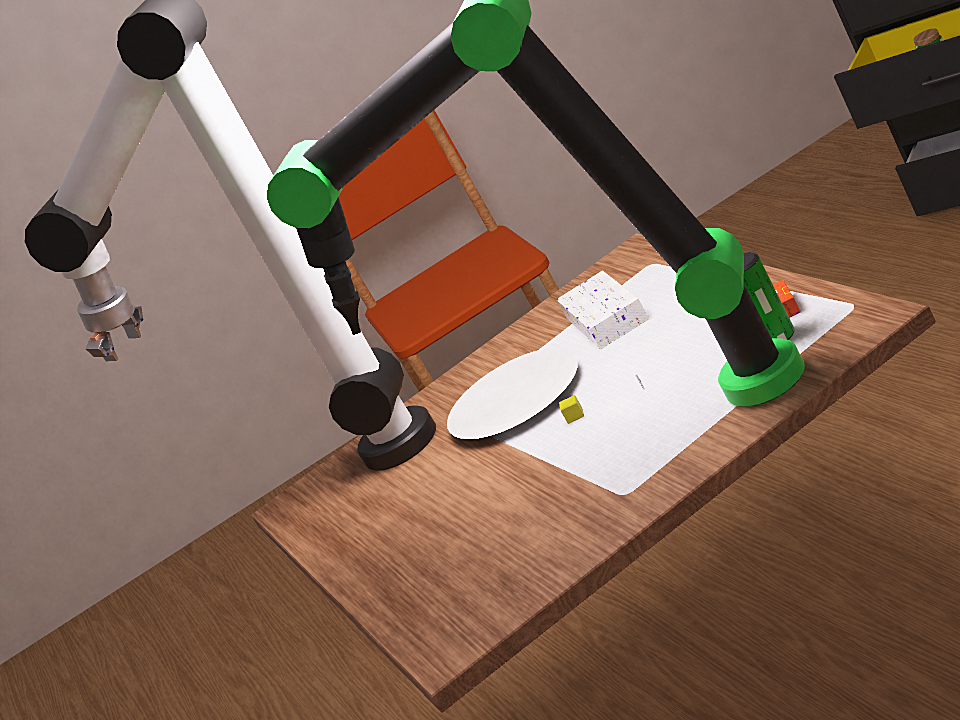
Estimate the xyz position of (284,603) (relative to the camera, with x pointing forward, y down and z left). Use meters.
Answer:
(4.178, 0.622, 0.500)

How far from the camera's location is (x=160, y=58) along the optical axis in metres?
2.326

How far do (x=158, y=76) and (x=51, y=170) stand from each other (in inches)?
85.13

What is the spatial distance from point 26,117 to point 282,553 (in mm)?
1347

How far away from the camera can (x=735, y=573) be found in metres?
3.311

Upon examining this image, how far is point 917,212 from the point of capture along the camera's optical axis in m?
4.191

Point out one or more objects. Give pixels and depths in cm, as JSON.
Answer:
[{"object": "block", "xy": [571, 409], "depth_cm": 242.3}, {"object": "box", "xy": [602, 309], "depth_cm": 261.4}]

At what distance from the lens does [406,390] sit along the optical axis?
15.892ft

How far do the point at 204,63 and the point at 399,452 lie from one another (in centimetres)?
67.6

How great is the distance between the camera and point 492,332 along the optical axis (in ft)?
15.967

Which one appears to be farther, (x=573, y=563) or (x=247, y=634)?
(x=247, y=634)

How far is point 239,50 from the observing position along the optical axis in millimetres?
4434

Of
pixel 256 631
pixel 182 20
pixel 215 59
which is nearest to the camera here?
pixel 182 20

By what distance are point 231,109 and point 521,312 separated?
99.52 inches

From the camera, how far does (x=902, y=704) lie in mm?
2758

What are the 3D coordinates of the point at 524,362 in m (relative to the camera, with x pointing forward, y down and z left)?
(2.663, 0.004, -0.072)

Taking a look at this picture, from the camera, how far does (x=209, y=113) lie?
238.0 centimetres

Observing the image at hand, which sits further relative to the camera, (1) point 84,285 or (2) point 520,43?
(1) point 84,285
